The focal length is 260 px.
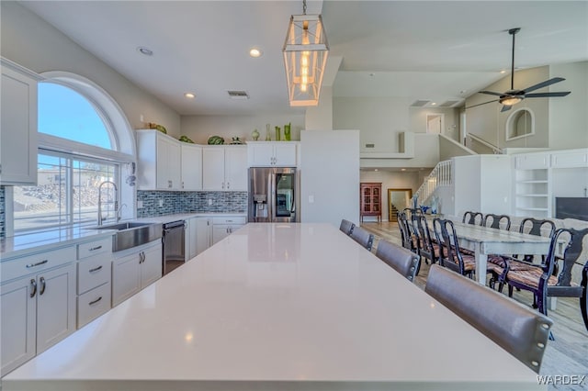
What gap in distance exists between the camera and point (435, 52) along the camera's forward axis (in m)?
4.49

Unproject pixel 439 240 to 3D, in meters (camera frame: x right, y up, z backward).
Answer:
(1.74, -0.53, -3.09)

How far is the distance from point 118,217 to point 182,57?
2.18m

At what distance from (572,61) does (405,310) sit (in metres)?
8.86

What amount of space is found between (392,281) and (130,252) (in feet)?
9.08

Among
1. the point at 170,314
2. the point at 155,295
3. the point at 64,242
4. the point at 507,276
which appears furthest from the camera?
the point at 507,276

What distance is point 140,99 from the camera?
383cm

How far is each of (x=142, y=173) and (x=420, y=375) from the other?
4.16 meters

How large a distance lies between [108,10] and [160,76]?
1262mm

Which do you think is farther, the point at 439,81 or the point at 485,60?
the point at 439,81

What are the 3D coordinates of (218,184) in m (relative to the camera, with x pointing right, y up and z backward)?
(-1.45, 0.20, -4.95)

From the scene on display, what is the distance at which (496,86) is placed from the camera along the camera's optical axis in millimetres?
8188

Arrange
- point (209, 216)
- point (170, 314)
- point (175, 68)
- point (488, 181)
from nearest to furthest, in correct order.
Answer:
point (170, 314)
point (175, 68)
point (209, 216)
point (488, 181)

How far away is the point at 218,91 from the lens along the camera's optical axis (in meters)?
3.96

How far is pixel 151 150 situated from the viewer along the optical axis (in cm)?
377

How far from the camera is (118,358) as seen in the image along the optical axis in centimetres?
52

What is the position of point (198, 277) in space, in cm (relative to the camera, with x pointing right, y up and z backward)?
(-39, -34, -107)

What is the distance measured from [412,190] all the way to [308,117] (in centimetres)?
789

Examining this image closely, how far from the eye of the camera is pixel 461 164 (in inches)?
283

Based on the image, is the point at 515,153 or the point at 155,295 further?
the point at 515,153

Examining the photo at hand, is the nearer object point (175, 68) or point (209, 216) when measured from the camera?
point (175, 68)

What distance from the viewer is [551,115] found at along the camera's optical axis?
6543mm

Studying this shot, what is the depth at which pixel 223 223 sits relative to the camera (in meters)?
4.68
